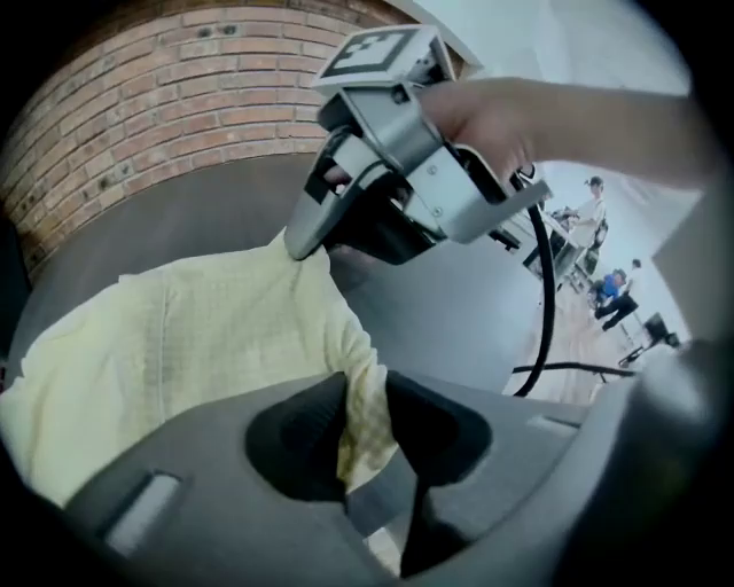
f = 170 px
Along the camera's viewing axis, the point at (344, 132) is 8.2 cm out.
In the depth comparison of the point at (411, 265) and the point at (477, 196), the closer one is the point at (477, 196).
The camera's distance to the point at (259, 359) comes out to 11.1 cm.
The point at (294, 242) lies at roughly 12.8 cm from the camera.
